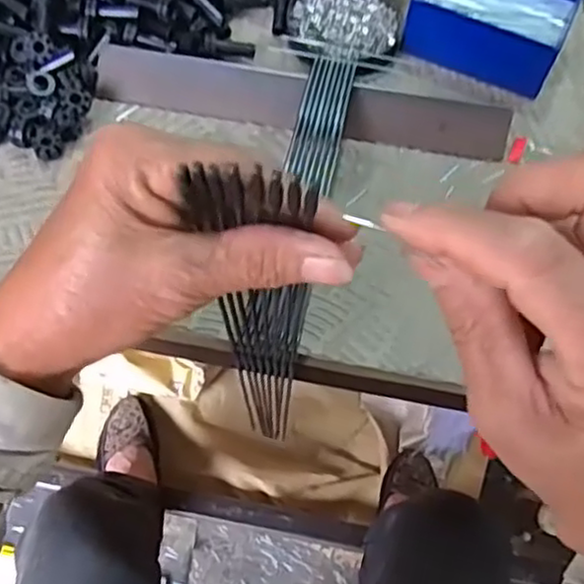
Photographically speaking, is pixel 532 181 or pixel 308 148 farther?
pixel 308 148

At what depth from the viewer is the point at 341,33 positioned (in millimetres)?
551

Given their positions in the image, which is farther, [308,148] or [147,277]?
[308,148]

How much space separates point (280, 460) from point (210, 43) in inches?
29.04

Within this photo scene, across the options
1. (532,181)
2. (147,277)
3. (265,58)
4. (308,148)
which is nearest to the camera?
(532,181)

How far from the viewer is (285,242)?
0.22 metres

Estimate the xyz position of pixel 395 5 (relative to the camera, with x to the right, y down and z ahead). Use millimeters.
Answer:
(78, -218, 565)

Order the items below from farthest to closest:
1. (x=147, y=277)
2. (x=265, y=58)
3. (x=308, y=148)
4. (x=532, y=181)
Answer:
(x=265, y=58) > (x=308, y=148) > (x=147, y=277) > (x=532, y=181)

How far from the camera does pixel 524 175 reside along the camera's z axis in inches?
7.59

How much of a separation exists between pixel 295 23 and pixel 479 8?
0.447 feet

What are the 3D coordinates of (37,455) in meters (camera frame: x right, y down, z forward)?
(-0.090, 0.058, 0.242)

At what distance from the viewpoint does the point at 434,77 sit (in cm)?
54.3

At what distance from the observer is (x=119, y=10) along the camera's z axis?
1.712ft

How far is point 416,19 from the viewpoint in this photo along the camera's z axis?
1.735 feet

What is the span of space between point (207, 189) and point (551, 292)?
10.2cm

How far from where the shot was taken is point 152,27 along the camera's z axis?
521mm

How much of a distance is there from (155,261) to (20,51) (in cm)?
35.5

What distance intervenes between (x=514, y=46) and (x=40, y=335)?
1.394 feet

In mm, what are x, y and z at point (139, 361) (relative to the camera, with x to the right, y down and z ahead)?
(-239, 111, 1084)

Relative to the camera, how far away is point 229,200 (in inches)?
8.79

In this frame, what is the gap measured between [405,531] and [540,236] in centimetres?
44.7

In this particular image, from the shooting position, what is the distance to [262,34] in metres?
0.55

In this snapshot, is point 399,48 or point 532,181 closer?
point 532,181
